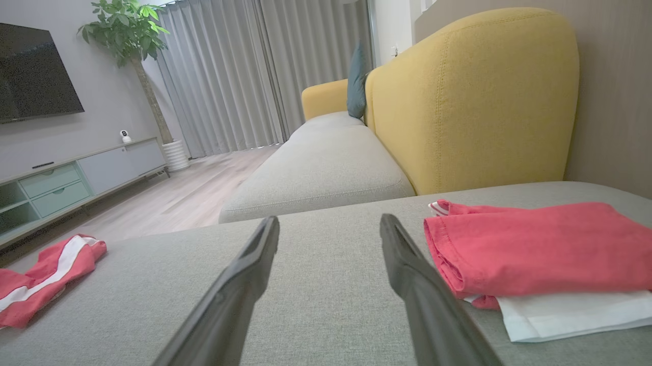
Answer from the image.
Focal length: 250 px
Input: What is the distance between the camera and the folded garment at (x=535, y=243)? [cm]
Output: 23.0cm
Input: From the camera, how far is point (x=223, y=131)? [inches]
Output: 150.6in
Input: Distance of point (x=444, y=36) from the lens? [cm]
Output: 49.3cm
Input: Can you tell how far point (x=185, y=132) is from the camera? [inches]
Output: 151.8in
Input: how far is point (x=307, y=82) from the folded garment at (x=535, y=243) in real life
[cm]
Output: 372.2cm
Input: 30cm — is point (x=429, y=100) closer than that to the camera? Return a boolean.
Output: false
